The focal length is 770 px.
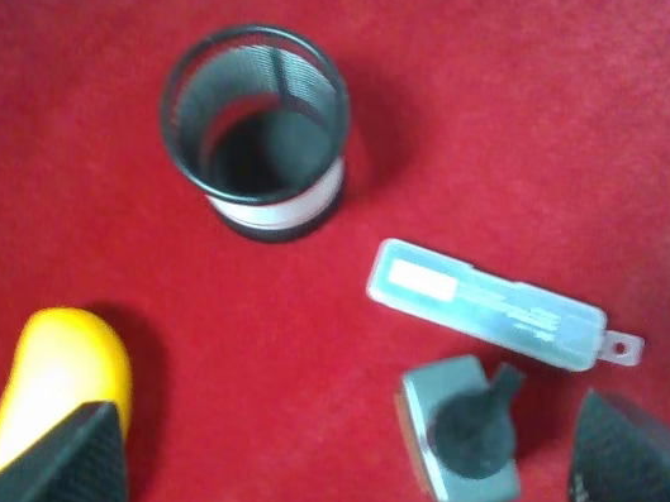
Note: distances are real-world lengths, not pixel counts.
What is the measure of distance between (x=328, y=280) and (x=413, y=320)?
5.7 cm

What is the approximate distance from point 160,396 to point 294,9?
0.907 ft

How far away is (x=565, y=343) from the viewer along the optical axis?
17.46 inches

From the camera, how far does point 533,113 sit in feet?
1.660

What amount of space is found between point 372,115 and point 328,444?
0.213 metres

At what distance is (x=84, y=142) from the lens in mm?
499

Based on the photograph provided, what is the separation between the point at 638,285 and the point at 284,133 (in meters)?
0.231

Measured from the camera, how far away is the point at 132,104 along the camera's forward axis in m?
0.509

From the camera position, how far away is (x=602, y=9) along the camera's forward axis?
21.05 inches

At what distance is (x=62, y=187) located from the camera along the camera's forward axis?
1.603 feet

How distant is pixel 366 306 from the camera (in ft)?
1.525

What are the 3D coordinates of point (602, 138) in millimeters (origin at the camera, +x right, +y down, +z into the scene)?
(171, -72, 500)

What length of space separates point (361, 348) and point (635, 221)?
187mm

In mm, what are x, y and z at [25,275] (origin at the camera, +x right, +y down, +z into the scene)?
(-189, 15, 471)

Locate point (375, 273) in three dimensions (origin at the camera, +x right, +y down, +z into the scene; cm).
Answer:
(2.5, 1.4, 46.4)

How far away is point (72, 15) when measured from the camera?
20.90 inches

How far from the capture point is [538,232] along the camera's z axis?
1.569 feet

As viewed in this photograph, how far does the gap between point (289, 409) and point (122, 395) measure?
0.095 metres
